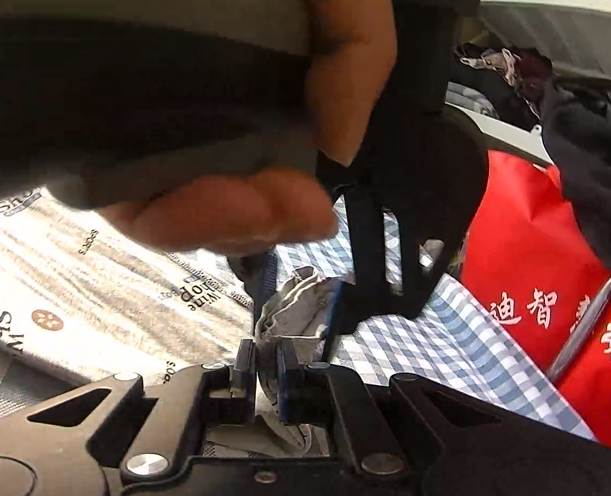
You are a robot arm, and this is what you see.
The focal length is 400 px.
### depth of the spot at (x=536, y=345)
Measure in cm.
It's 43.6 cm away.

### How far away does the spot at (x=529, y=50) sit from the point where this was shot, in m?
Maybe 0.984 m.

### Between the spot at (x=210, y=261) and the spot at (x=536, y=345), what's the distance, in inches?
The distance is about 16.0 in.

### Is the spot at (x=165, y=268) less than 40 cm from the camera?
yes

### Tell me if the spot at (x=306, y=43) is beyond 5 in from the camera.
no

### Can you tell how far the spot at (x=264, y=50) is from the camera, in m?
Estimated at 0.076 m.

